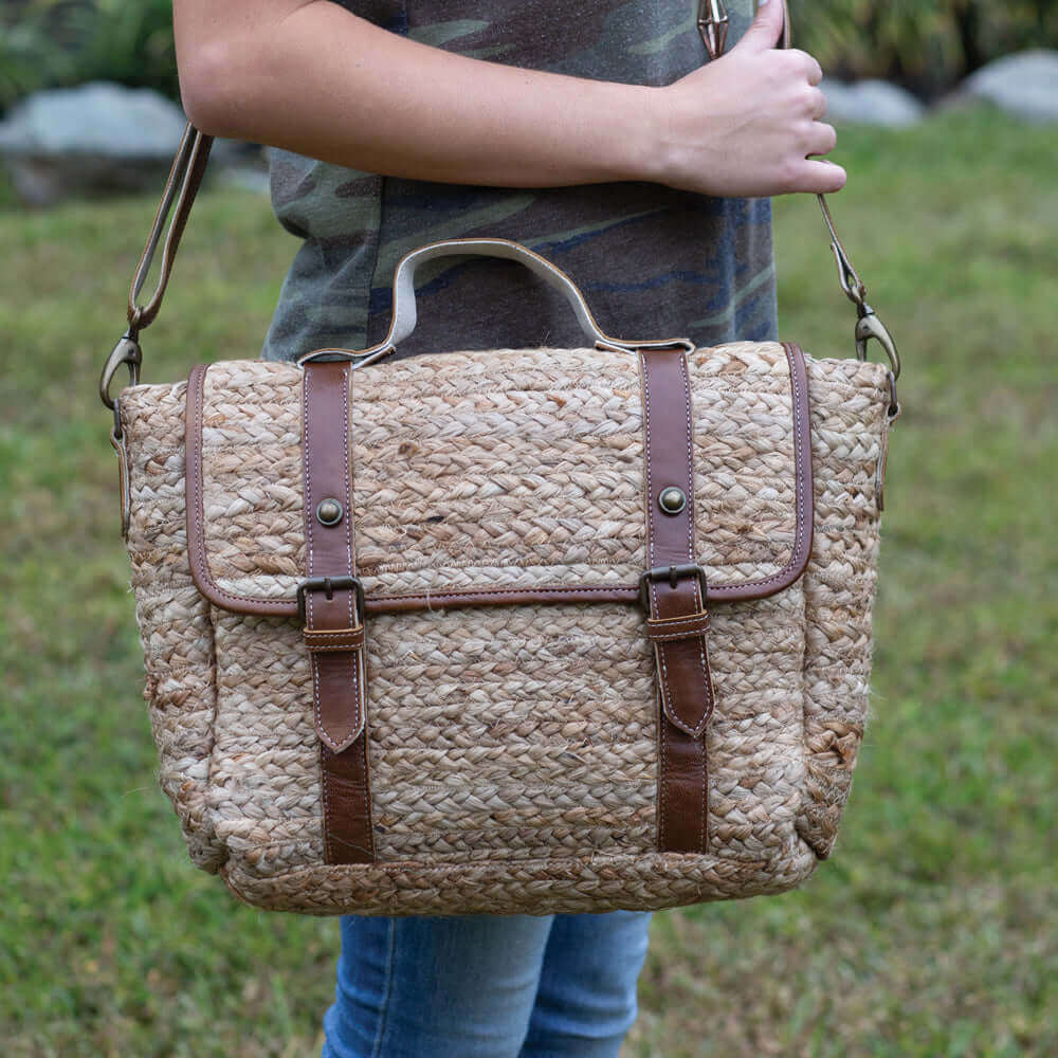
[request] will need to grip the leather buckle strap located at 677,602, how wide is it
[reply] about 3.0 cm
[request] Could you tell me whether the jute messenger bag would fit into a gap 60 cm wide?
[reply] yes
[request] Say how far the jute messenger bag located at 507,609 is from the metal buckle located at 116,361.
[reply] about 25.3 cm
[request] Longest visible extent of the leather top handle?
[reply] about 19.8 cm
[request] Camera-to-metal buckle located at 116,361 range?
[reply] about 106.1 cm
